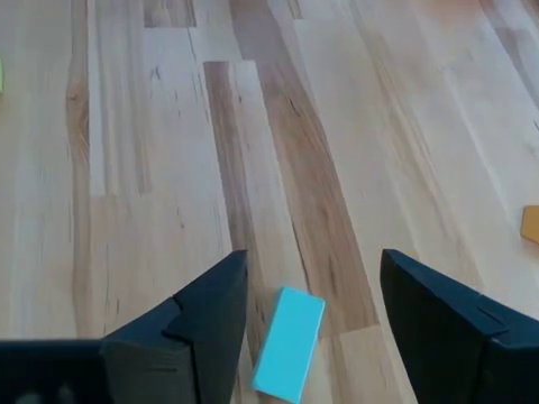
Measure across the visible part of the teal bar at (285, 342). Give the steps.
Physical size ≈ 3.0 cm
Endpoints: (265, 337), (314, 351)
Size in pixels = √((314 - 265)² + (351 - 337)²) = 51 px
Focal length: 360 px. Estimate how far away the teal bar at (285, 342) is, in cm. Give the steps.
Depth = focal length × physical size / size in pixels = 360 × 3.0 / 51 = 21.2 cm
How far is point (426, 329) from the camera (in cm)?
7.7
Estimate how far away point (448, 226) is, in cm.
28.2
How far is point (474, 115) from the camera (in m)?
0.334
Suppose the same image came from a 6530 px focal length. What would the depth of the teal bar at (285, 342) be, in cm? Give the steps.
Depth = focal length × physical size / size in pixels = 6530 × 3.0 / 51 = 384.1 cm
